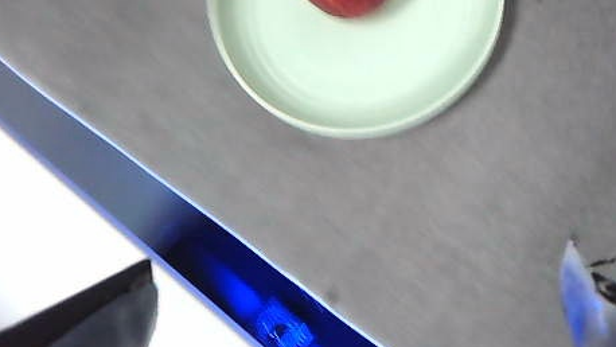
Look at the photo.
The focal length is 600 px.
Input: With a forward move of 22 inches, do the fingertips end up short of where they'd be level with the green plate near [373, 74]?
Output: No.
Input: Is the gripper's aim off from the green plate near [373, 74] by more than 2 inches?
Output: No.
